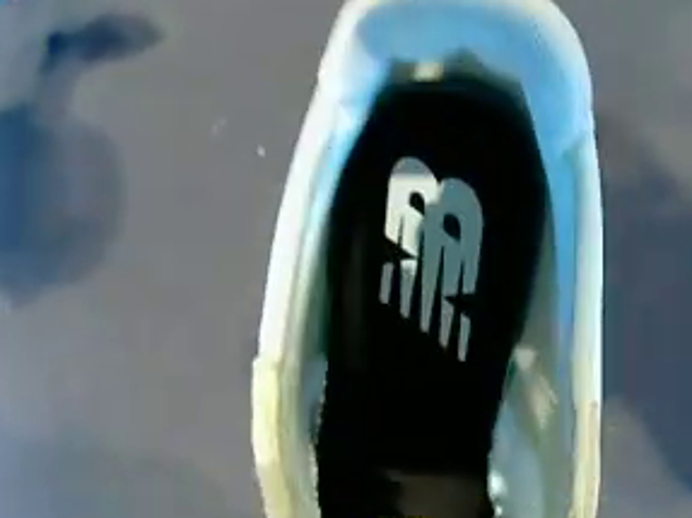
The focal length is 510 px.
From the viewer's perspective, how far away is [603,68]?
175 millimetres

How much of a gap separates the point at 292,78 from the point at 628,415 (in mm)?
194

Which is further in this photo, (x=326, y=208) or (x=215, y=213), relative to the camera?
(x=215, y=213)

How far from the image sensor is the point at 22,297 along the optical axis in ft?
0.72

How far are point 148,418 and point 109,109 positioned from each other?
5.52 inches

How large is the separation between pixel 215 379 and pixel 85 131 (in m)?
0.13

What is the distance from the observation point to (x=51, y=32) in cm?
21.0

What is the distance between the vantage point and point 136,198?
8.11 inches

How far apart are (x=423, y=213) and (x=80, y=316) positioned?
0.17 metres

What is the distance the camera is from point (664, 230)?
17.4cm

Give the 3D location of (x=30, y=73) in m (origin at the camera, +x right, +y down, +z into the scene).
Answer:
(-0.163, -0.101, 0.212)

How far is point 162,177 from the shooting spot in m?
0.20

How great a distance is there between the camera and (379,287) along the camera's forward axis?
14.2cm

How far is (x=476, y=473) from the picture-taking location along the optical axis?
0.14 meters

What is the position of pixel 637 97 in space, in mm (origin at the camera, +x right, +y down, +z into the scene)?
(113, -70, 173)

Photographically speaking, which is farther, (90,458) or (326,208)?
(90,458)

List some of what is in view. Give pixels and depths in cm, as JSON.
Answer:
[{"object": "dark insole", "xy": [427, 263], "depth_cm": 14.1}]

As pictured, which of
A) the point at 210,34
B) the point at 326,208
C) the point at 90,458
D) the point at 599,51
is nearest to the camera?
the point at 326,208
